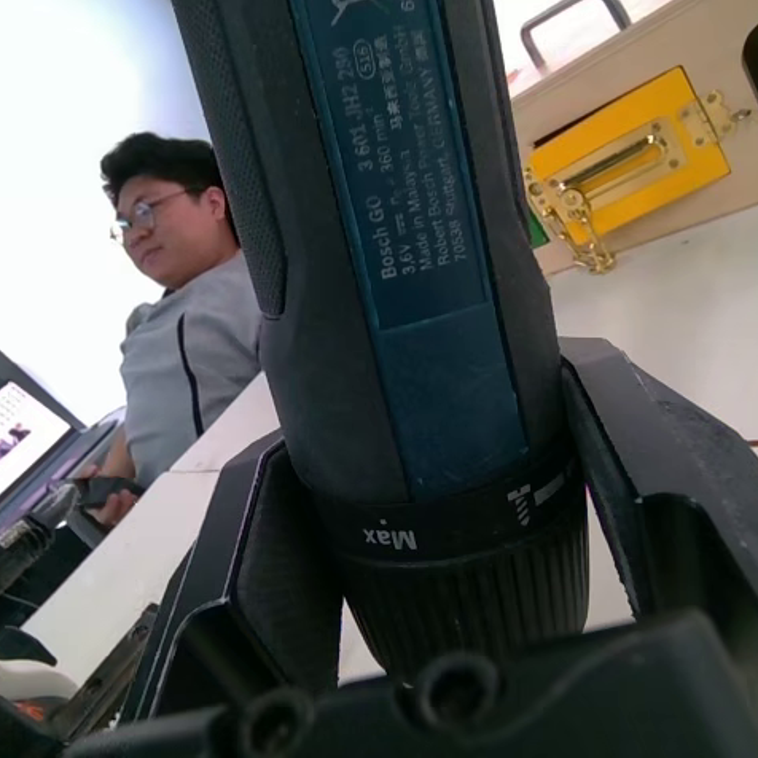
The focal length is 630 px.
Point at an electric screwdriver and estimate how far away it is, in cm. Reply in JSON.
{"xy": [355, 109], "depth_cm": 5.9}
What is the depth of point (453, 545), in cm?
7.1
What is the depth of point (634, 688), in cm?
4.2
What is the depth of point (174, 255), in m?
0.996
